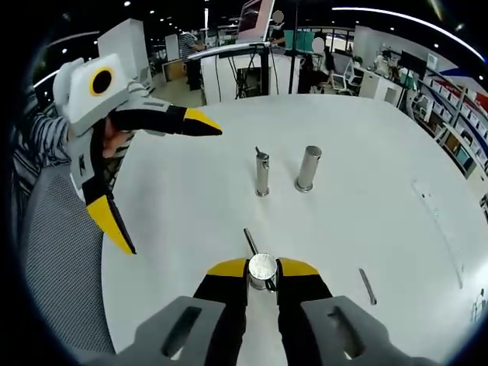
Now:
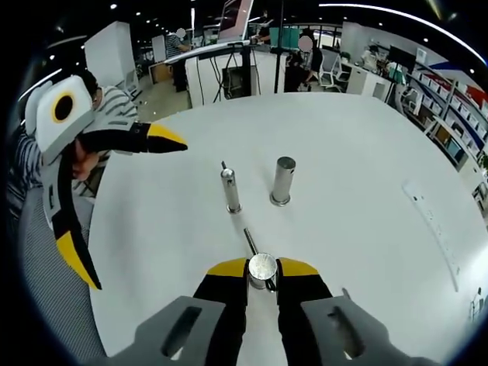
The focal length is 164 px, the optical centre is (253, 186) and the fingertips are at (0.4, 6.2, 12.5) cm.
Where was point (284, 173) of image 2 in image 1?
[311, 160]
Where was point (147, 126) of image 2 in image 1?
[183, 109]
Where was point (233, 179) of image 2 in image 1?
[267, 161]
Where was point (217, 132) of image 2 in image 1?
[241, 126]
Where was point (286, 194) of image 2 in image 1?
[310, 181]
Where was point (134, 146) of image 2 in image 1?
[168, 128]
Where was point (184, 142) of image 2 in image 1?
[219, 127]
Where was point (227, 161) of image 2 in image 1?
[259, 147]
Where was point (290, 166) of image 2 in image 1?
[317, 153]
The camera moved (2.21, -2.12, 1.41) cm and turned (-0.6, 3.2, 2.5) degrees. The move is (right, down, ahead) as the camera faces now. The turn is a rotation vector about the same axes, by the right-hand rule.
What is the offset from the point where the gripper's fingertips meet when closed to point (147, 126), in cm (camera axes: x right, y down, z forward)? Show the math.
Match in image 1: (183, 109)
Lens distortion: too large to triangulate
Estimated depth ≈ 13.9 cm
Right of the camera ≈ -11.4 cm
Down from the camera ≈ -6.5 cm
From the fingertips = (right, down, depth) − fingertips = (-11.4, -6.5, 13.9) − (0.4, 6.2, 12.5) = (-11.8, -12.7, 1.4) cm
Between the fingers? no
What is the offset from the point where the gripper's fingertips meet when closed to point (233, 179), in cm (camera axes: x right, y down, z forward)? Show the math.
Match in image 1: (267, 161)
Lens distortion: small
Corrected for the turn = (267, 161) rotated by (0.6, -3.2, -2.5) degrees = (257, 159)
Parallax in x = 257 − 233 = 24 px
Pixels from centre = 257 − 253 = 4 px
Depth = (focal length × move right − pixels from centre × move ahead) / parallax = (164 × 2.21 − 4 × 1.41) / 24 = (362.44 − 5.64) / 24 = 356.8 / 24 = 14.9 cm
Right of the camera = (x − centre x) × depth / focal length = (233 − 253) × 14.9 / 164 = -1.8 cm
Down from the camera = (y − centre y) × depth / focal length = (179 − 186) × 14.9 / 164 = -0.6 cm
From the fingertips = (right, down, depth) − fingertips = (-1.8, -0.6, 14.9) − (0.4, 6.2, 12.5) = (-2.2, -6.8, 2.4) cm
Between the fingers? no
